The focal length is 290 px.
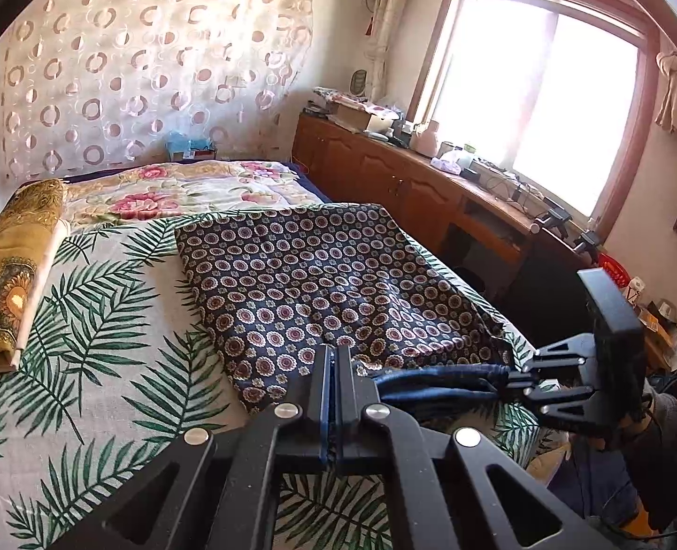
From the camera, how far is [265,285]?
10.29 inches

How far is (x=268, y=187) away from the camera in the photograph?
1.222 meters

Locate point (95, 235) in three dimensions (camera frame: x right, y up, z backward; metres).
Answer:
(-0.294, 0.051, -0.258)

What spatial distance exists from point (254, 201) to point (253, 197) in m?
0.041

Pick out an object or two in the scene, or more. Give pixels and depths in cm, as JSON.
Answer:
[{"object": "brown wooden tabletop", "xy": [482, 194], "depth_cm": 124.7}]

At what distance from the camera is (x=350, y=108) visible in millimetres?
1695

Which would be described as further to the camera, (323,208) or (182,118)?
(182,118)

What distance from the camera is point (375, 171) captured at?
165.3 cm

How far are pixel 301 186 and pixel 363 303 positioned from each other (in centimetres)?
116.3

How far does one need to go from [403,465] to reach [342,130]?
1984 millimetres

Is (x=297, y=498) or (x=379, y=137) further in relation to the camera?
(x=379, y=137)

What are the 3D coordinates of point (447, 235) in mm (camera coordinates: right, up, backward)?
(555, 202, -1405)

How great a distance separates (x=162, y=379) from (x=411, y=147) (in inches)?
74.30

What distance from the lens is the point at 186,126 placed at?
1.571 m

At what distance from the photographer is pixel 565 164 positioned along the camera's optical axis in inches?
46.49

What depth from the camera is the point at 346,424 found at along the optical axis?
0.255 ft

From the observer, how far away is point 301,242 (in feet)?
1.060

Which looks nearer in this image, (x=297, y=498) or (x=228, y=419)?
(x=297, y=498)
